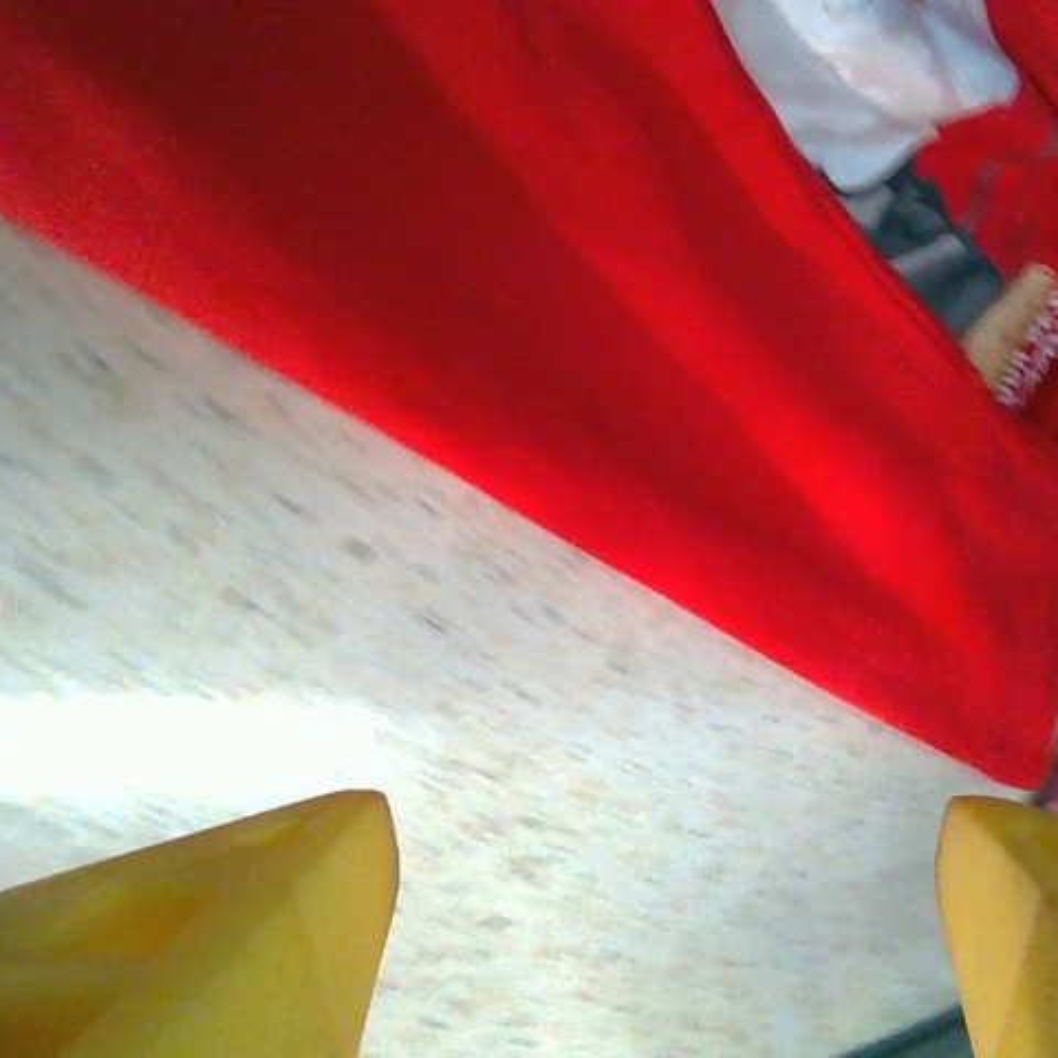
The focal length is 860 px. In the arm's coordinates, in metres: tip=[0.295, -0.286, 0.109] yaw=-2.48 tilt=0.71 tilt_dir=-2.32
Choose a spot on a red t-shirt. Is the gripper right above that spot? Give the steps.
Red t-shirt: at (611, 331)
Going straight down, the gripper lands at: (337, 567)
Offset right in the picture ≈ 0.060 m
Offset up in the picture ≈ 0.040 m
Picture right, in the arm's axes = (cos(yaw), sin(yaw)) = (cos(-2.48), sin(-2.48)) = (-0.789, -0.614)
Picture up, in the arm's axes = (-sin(yaw), cos(yaw)) = (0.614, -0.789)
Move = offset right · picture right + offset up · picture up = 0.060 · (-0.789, -0.614) + 0.040 · (0.614, -0.789) = (-0.023, -0.068) m
New position = tip + move = (0.295, -0.286) + (-0.023, -0.068) = (0.272, -0.354) m
Distance to move = √((-0.023)² + (-0.068)²) = 0.072 m
Lined up (within 0.02 m)? 0.072 ≥ 0.02, so no
